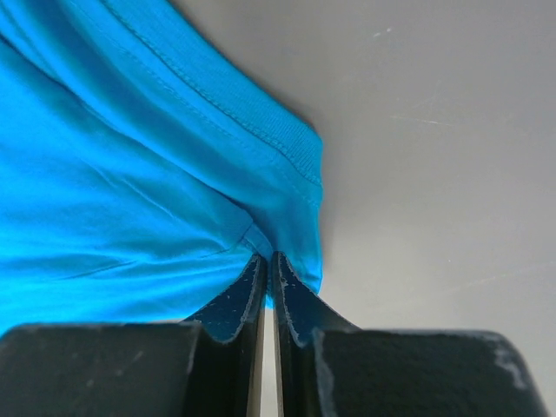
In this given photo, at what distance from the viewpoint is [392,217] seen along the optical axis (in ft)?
0.482

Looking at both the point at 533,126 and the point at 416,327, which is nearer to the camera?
the point at 533,126

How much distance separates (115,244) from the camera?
151 mm

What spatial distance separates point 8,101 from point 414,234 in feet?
0.551

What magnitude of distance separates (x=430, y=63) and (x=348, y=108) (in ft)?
0.094

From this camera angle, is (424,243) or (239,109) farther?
(424,243)

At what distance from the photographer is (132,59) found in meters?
0.113

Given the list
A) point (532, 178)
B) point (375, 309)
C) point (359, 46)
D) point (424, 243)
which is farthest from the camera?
point (375, 309)

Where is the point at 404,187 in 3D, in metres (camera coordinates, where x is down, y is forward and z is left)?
(-0.010, 0.137, -0.051)

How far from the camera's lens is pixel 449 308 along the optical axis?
0.591ft

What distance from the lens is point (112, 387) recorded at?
0.030 metres

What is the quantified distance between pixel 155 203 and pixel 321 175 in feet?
0.224

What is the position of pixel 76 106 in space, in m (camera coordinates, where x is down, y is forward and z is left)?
(-0.038, 0.122, 0.073)

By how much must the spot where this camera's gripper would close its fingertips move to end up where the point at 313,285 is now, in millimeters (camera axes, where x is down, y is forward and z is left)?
(16, 19, -21)

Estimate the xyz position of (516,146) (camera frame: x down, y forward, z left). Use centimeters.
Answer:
(-2.4, 12.3, -8.7)

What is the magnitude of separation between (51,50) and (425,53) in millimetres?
121

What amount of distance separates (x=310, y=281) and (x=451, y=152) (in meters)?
0.084

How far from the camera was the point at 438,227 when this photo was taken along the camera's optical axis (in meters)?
0.148

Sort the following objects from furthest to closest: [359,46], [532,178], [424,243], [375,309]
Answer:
[375,309] → [424,243] → [532,178] → [359,46]

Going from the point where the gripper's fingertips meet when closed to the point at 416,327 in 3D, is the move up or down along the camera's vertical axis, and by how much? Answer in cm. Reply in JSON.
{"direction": "down", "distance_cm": 4.5}

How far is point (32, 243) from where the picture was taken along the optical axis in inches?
6.05

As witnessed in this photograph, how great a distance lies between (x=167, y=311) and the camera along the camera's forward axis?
17.5cm

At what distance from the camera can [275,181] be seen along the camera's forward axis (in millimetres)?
135

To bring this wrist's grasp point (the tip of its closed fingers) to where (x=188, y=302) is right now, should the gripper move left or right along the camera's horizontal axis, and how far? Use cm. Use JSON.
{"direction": "left", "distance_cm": 4.1}

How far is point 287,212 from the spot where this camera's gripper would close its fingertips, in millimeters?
22

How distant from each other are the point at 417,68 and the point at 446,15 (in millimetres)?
16

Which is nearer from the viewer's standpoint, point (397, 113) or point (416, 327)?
point (397, 113)
